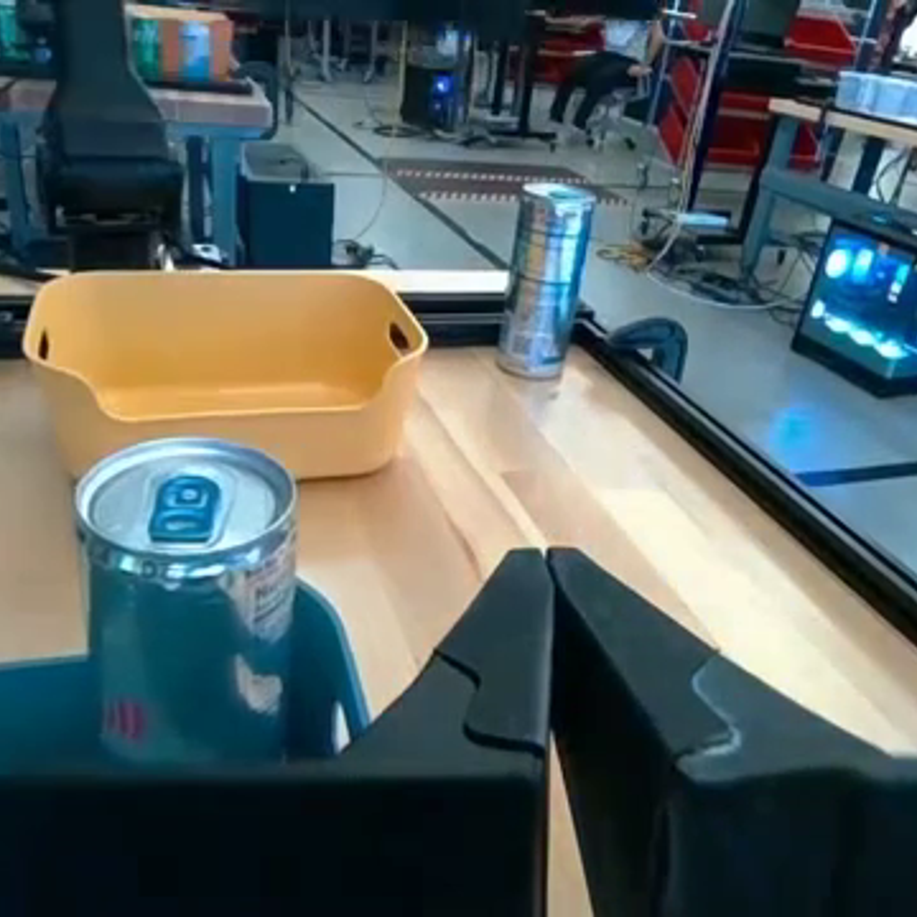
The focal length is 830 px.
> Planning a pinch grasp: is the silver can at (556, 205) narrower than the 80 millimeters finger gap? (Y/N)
Y.
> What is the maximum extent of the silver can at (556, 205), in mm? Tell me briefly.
About 138 millimeters, I think.
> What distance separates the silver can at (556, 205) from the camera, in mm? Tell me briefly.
Looks like 574 millimeters.
